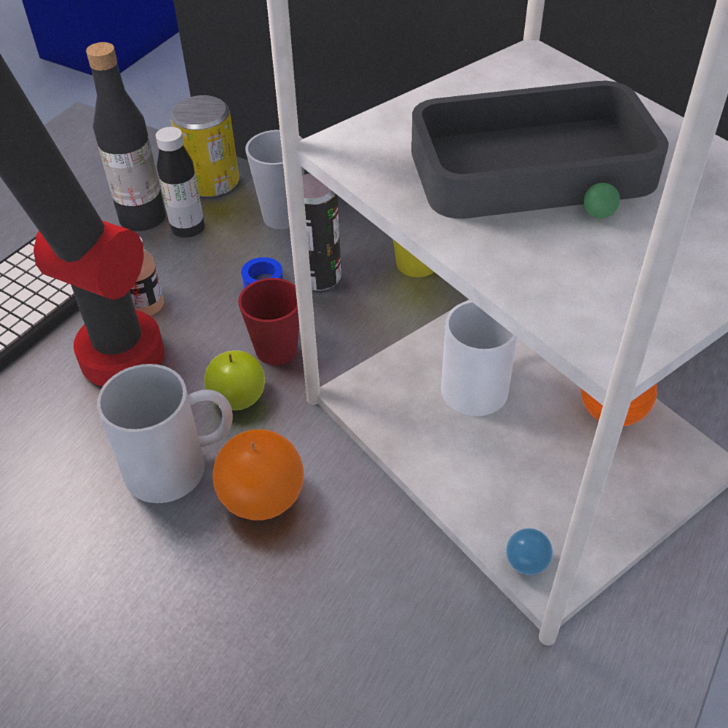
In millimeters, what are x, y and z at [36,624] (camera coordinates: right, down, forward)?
(-285, 226, 783)

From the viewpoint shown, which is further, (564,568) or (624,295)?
(564,568)

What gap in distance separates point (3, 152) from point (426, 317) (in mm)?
487

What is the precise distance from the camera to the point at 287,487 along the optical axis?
31.82 inches

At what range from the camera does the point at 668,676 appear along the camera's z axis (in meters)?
0.74

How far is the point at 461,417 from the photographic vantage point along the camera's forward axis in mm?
911

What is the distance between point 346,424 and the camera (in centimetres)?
90.8

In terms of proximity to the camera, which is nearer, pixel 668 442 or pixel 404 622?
pixel 404 622

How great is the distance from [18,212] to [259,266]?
34.8cm

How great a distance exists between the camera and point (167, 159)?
1.05 metres

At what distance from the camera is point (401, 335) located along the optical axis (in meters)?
1.01

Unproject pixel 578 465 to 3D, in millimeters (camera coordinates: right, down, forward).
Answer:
(207, 98, 869)

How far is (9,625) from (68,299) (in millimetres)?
395

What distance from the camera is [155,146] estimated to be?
126.3cm

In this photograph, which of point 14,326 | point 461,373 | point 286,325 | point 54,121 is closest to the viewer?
point 461,373

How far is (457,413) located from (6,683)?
477 mm

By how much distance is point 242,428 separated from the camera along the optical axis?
0.92 m

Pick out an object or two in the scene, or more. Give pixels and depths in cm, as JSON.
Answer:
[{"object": "ball", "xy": [529, 551], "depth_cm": 76.5}, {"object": "cup", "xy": [271, 305], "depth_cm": 98.2}]
